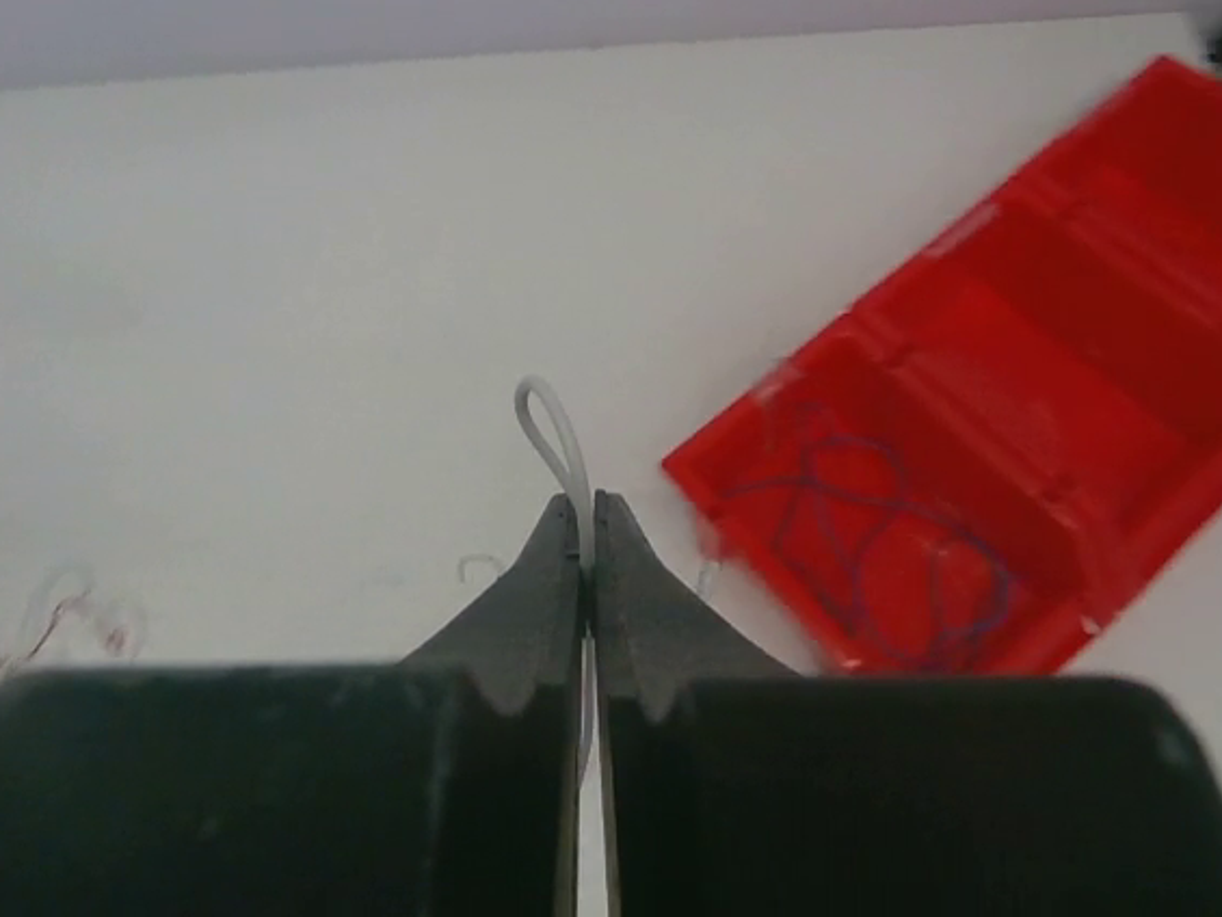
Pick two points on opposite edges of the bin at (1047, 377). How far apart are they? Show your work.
Real span ≈ 17.8 cm
Opposite edges: (925, 246), (1175, 551)
Span in the image = √((1175 - 925)² + (551 - 246)²) = 394 px
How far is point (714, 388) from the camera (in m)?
0.484
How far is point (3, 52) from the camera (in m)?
0.660
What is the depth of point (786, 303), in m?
0.502
